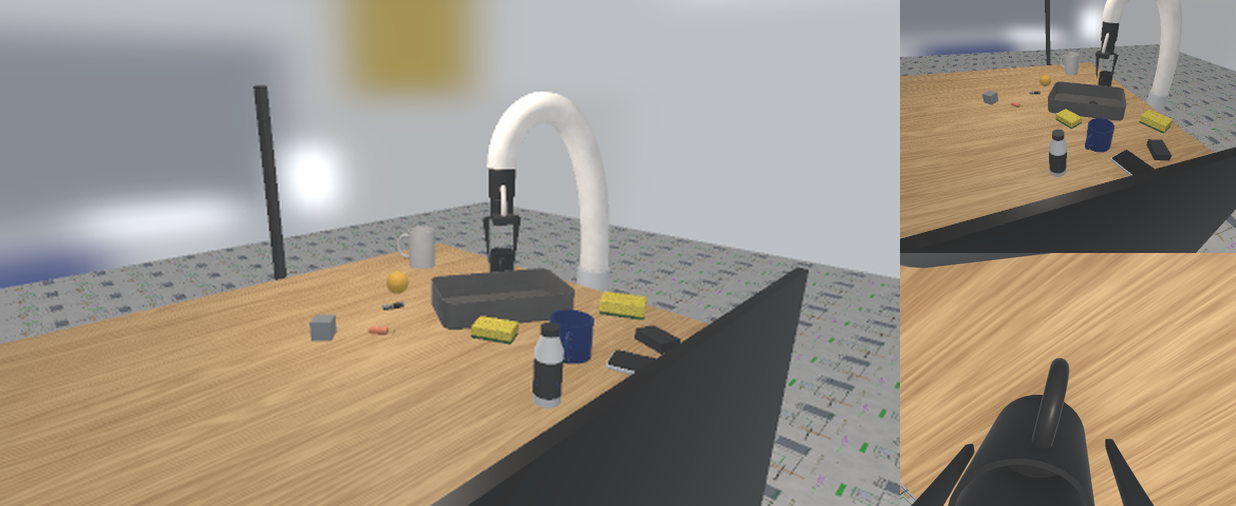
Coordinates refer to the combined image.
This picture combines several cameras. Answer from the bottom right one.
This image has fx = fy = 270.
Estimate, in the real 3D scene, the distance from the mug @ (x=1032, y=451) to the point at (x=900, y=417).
approx 12.8cm

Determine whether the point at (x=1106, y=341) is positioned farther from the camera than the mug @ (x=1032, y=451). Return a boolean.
true

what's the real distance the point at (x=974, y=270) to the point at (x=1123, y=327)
Roughly 9.9cm in a straight line.

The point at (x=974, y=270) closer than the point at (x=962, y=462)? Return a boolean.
false

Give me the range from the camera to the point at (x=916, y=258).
13.3cm, roughly.

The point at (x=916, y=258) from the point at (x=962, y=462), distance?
Just about 10.2cm.

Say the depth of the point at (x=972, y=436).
19.6cm from the camera.

